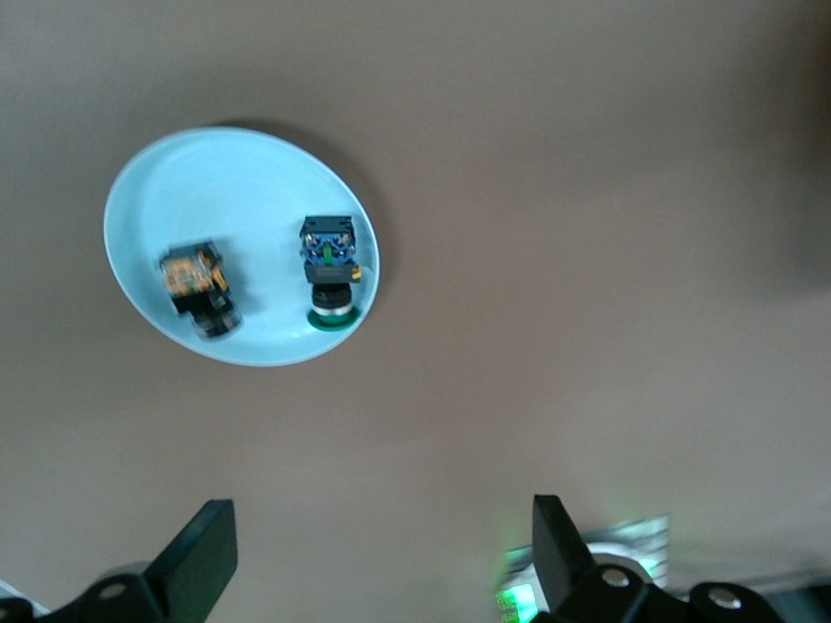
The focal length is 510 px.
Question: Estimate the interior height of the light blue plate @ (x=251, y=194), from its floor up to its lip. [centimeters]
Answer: 1.8

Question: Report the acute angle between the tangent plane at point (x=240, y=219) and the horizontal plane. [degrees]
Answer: 1

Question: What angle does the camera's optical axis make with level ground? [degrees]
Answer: 56

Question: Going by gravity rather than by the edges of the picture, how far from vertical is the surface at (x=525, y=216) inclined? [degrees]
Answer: 90

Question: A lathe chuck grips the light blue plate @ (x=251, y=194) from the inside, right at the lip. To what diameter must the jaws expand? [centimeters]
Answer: 17.7

